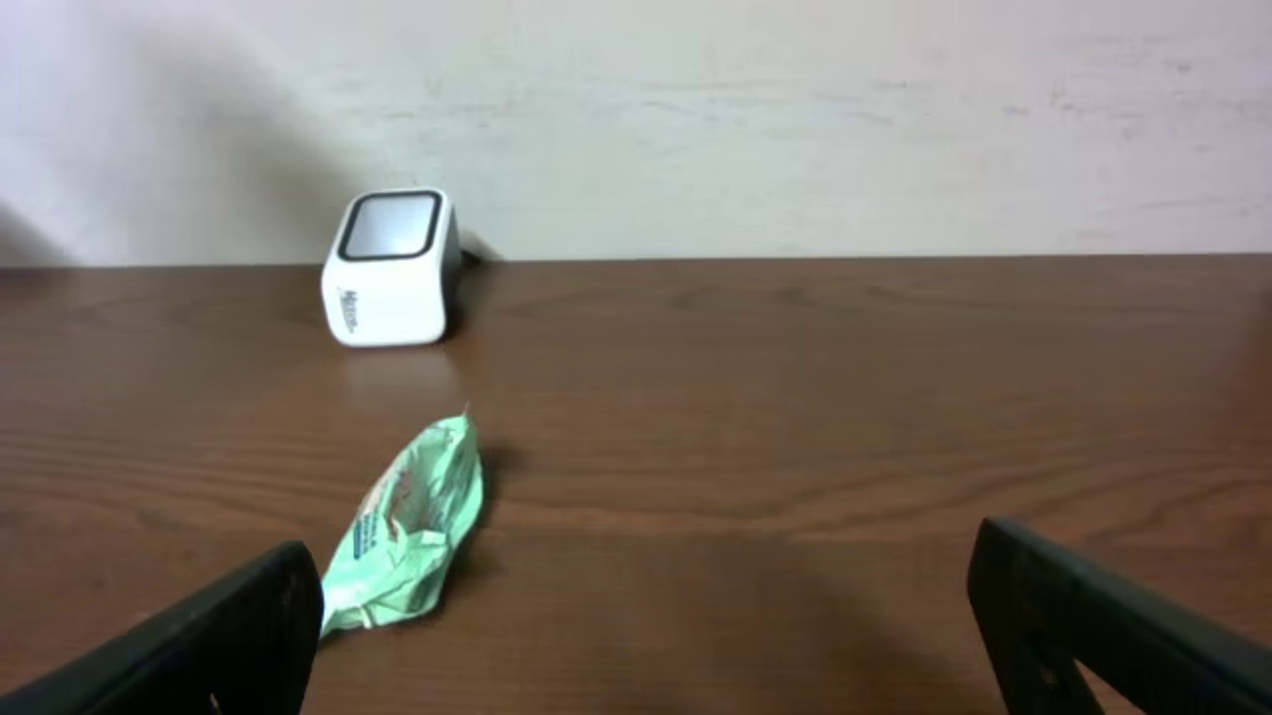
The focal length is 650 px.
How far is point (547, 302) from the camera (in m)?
0.541
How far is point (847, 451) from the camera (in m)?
0.363
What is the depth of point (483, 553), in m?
0.314
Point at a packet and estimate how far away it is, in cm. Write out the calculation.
Pixel: (422, 505)
Edge pixels: (362, 627), (462, 415)
Apparent size = √((462 - 362)² + (627 - 415)²) = 234 px
Physical size ≈ 10.3 cm
Distance = focal length × physical size / apparent size = 650 × 10.3 / 234 = 28.6 cm
